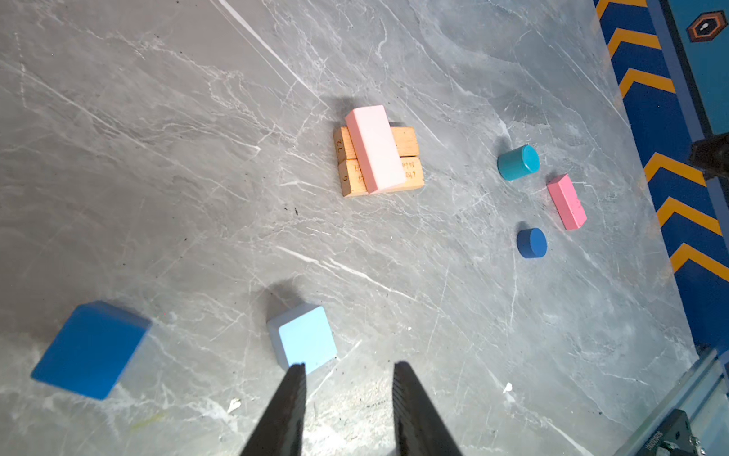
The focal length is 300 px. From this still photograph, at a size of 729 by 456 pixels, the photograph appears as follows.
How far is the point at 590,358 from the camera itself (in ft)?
1.253

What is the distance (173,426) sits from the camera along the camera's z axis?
16.7 cm

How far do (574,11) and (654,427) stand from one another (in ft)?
1.969

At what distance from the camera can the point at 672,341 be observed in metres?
0.504

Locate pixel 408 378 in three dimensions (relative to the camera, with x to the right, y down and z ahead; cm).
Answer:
(1.2, 3.8, 8.7)

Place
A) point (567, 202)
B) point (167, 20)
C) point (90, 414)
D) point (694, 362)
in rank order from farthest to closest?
point (694, 362)
point (567, 202)
point (167, 20)
point (90, 414)

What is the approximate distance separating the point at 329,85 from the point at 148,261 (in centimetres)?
17.8

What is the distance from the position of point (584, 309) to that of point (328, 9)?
42.7 cm

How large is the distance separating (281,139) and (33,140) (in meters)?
0.134

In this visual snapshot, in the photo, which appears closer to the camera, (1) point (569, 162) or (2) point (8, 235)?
(2) point (8, 235)

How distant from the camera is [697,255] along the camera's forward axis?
1.935ft

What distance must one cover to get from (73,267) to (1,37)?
0.122 m

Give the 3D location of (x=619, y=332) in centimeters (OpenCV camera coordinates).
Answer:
(33.5, 12.7, 42.6)

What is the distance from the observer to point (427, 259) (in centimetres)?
27.5

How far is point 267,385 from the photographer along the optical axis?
19.4cm

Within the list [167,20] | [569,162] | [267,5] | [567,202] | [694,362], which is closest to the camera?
[167,20]

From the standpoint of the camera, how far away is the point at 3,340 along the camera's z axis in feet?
0.450

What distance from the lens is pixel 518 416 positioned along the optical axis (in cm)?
30.6

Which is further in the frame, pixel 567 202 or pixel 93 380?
pixel 567 202

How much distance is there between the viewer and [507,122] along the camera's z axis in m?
0.369

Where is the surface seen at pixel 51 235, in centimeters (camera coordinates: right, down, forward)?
(-16.2, 0.3, 14.9)

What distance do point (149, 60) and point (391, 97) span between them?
7.52 inches

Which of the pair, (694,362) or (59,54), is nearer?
(59,54)
